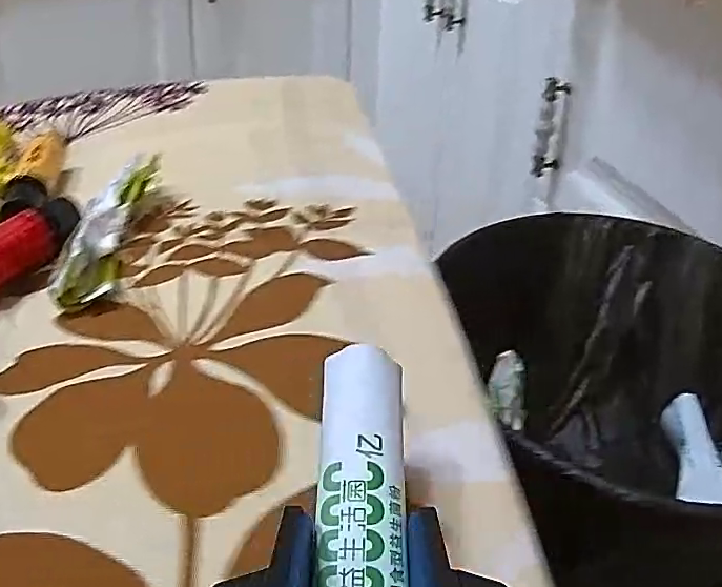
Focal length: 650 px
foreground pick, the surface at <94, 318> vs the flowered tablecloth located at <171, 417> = the flowered tablecloth located at <171, 417>
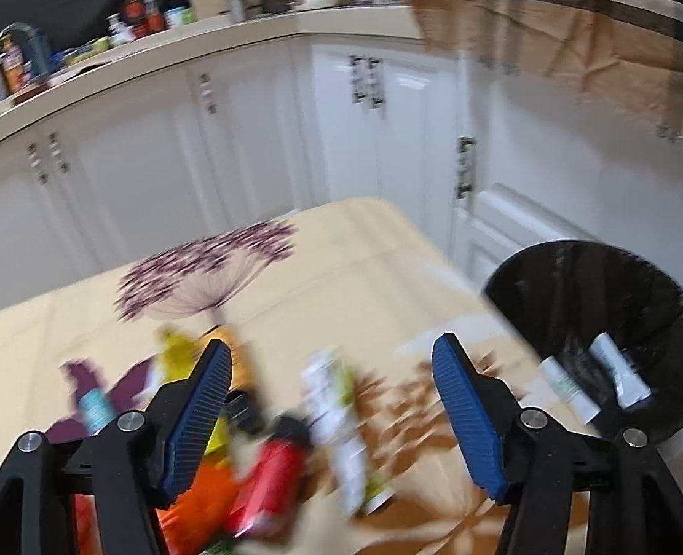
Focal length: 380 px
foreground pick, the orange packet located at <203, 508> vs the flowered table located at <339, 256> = the orange packet
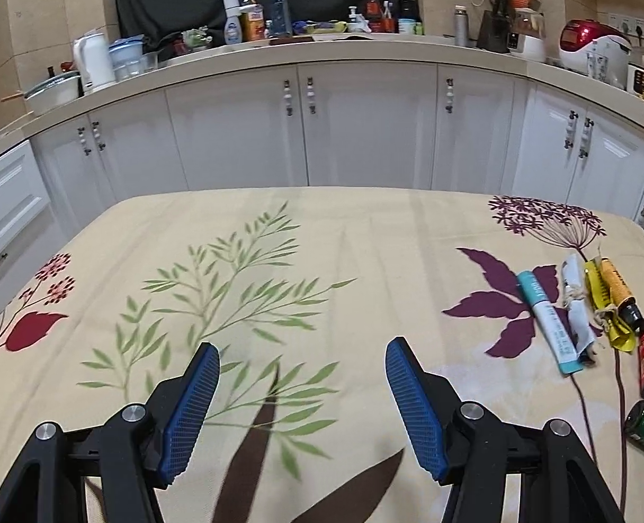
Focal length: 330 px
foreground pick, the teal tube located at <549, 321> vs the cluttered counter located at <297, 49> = the teal tube
